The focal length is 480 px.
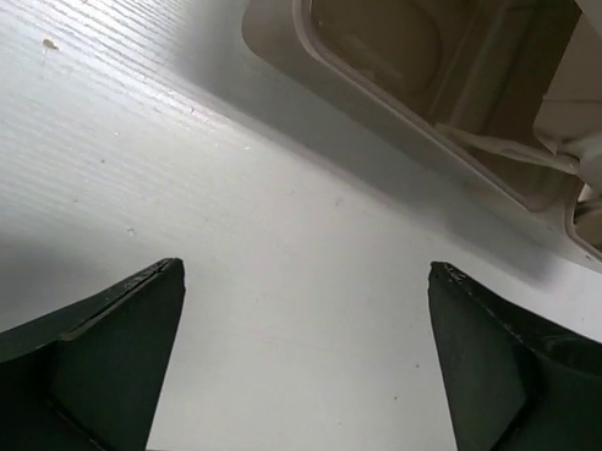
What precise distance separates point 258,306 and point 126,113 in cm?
15.3

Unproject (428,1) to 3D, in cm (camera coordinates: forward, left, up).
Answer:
(34.5, -9.4, 16.5)

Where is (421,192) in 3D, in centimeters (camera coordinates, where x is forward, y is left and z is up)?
(38.6, -9.8, 2.7)

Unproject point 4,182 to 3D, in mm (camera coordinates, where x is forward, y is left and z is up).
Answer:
(245, 149, 22)

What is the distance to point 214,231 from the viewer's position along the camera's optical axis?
30.7 cm

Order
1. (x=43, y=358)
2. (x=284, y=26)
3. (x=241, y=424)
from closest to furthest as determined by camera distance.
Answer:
(x=43, y=358) < (x=284, y=26) < (x=241, y=424)

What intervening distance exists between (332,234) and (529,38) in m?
0.241

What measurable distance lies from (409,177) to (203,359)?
20.4cm

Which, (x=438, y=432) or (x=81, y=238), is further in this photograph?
(x=438, y=432)

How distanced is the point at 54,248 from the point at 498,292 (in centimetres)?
39.4

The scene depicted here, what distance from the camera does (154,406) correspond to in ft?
0.419

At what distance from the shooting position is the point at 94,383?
3.77 inches

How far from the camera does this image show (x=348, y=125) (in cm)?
33.6

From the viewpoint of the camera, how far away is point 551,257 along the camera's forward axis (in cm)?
50.2

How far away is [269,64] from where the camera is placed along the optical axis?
0.925 feet

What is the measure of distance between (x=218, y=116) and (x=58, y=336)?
0.722ft

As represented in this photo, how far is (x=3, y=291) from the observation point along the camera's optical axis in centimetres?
25.6

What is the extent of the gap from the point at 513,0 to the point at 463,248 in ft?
0.697

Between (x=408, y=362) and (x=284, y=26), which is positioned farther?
(x=408, y=362)

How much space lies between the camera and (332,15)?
1.016 ft

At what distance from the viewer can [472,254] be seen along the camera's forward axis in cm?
43.7

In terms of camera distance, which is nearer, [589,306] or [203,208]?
[203,208]

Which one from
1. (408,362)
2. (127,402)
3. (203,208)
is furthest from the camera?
(408,362)
